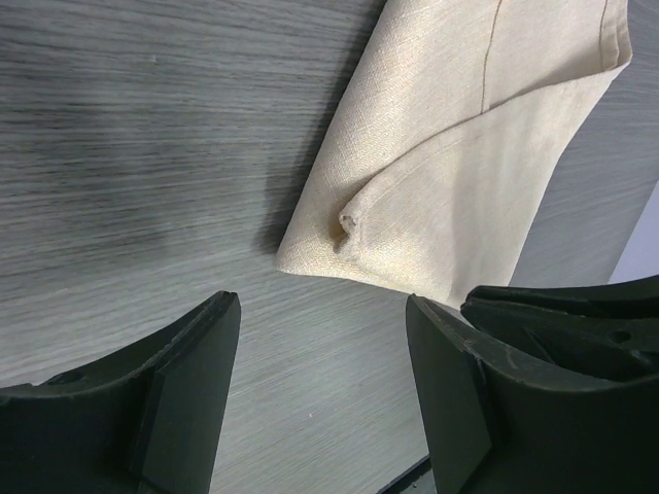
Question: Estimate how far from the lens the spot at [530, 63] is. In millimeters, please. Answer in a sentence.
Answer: It's about 261 mm away.

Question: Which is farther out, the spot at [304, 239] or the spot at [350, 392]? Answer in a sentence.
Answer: The spot at [350, 392] sits farther back.

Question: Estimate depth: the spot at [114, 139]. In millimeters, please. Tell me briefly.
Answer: Somewhere near 133 mm.

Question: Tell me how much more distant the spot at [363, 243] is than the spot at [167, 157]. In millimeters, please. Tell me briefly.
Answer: Estimated 44 mm.

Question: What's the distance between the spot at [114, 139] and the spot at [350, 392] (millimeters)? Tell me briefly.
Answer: ~233 mm

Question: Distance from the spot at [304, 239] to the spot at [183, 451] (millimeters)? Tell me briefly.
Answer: Roughly 106 mm in a straight line.

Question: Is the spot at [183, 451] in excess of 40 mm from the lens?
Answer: Yes

